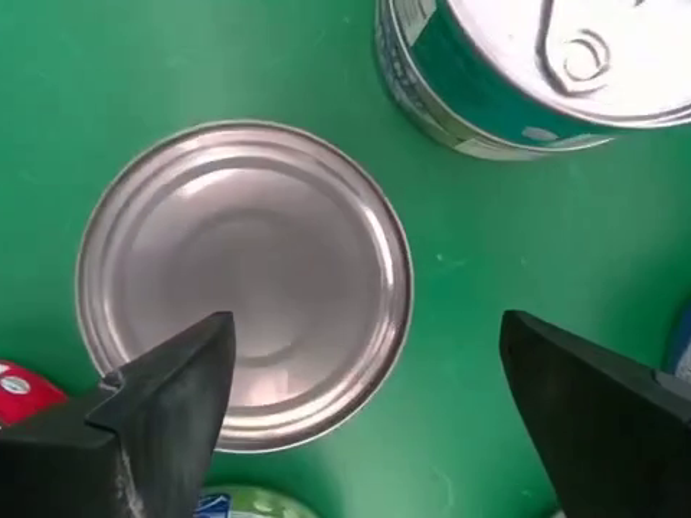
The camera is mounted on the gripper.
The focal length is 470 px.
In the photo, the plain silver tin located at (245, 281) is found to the left of the gripper.
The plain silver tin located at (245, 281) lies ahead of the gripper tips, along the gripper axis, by 2.9 centimeters.
